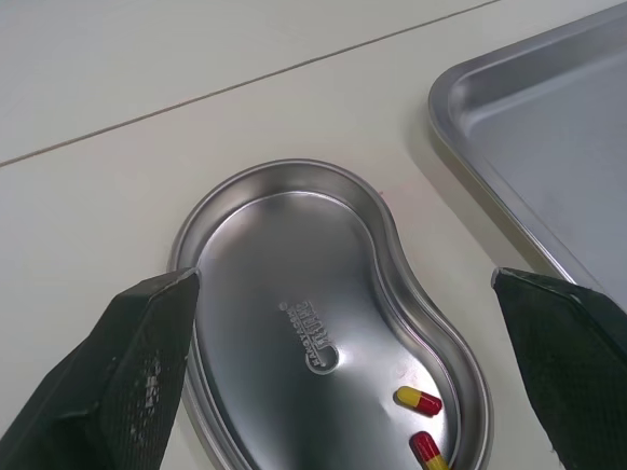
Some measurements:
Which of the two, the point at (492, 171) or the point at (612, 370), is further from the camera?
the point at (492, 171)

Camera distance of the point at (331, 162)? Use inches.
10.1 inches

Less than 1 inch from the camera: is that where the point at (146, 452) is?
nope

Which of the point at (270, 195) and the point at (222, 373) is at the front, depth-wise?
the point at (222, 373)

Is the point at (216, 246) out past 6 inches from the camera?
yep

